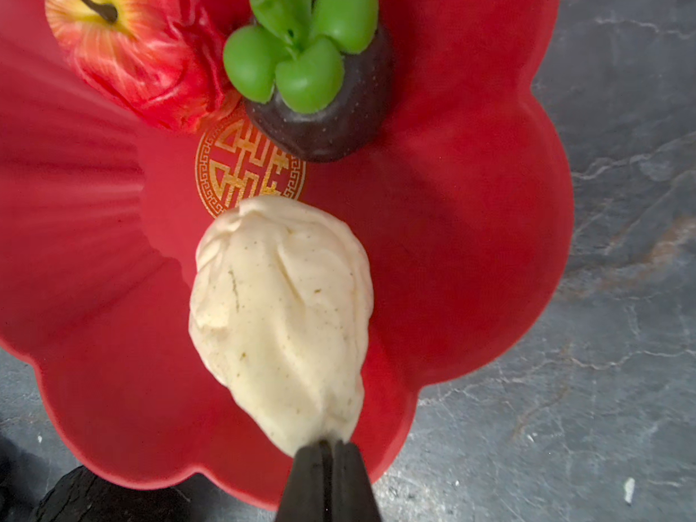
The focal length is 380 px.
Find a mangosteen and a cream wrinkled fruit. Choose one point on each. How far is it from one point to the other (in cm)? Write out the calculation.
Mangosteen: pixel (310, 87), depth ~ 11.5 cm
Cream wrinkled fruit: pixel (282, 309), depth ~ 10.5 cm
Gap across the image ~ 6.2 cm
Depth gap = 11.5 - 10.5 = 1.0 cm
Distance = sqrt(gap across the image**2 + depth gap**2) = sqrt(6.2**2 + 1.0**2) = 6.3 cm
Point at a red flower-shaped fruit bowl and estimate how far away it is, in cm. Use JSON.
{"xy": [41, 205], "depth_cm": 18.6}
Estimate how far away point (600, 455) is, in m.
0.146
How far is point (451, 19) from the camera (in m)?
0.129
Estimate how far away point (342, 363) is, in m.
0.101
